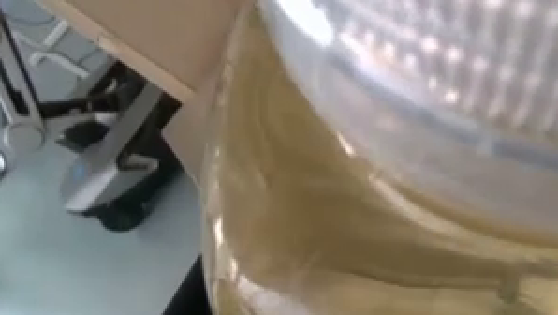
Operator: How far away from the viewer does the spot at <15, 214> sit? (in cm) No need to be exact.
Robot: Roughly 282 cm
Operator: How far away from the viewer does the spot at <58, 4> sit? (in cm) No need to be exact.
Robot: Roughly 71 cm
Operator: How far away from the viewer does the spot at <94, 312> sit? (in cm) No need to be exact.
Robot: Roughly 211 cm
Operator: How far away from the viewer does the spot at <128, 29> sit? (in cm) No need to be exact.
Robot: Roughly 75 cm
